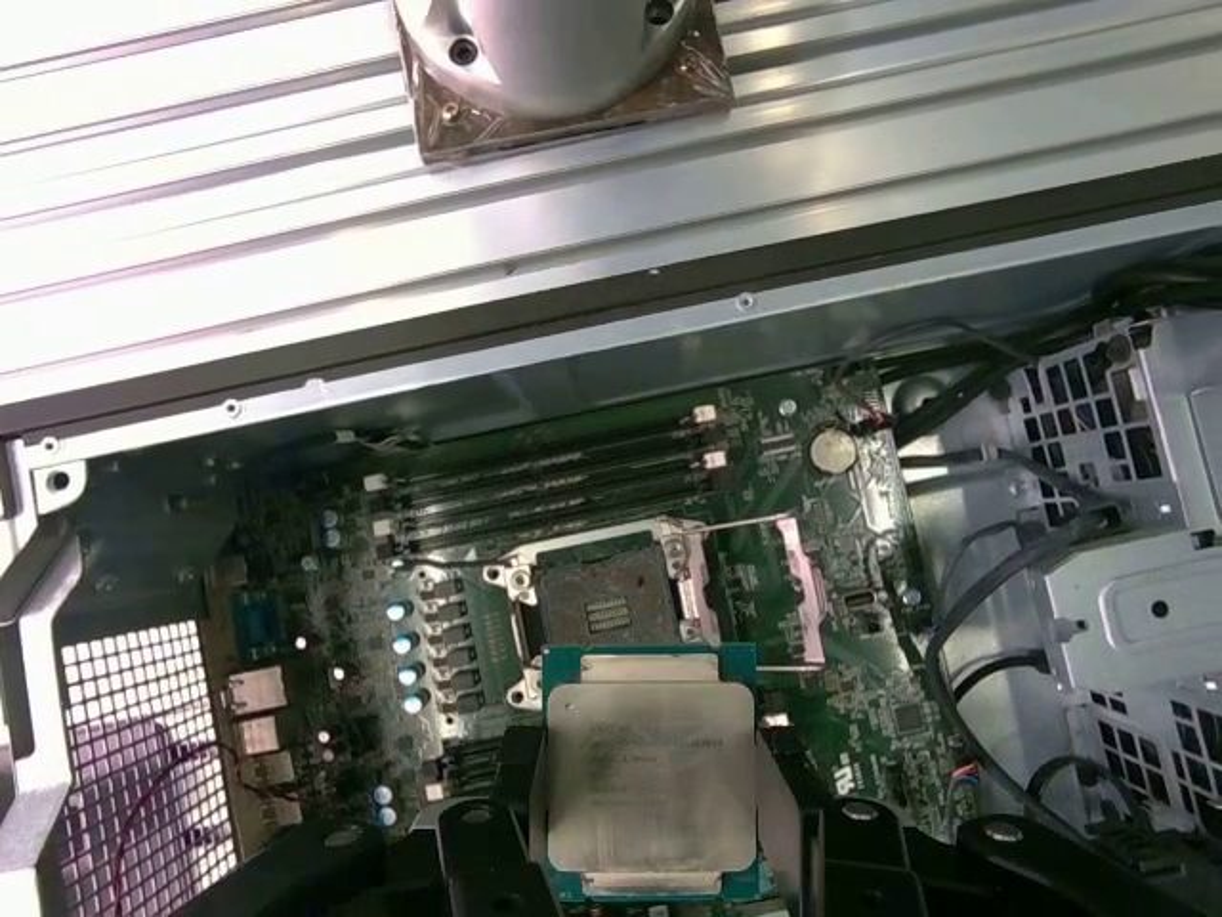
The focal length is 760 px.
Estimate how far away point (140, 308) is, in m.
0.377
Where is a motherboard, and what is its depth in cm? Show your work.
Location: (396, 591)
Edges: (228, 690), (924, 596)
Size in the image = sqrt((924 - 228)**2 + (690 - 596)**2) = 702 px
True size ~ 30.1 cm
Depth = focal length * true size / size in the image = 760 * 30.1 / 702 = 32.6 cm
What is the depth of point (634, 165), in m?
0.381
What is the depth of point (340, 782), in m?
0.332
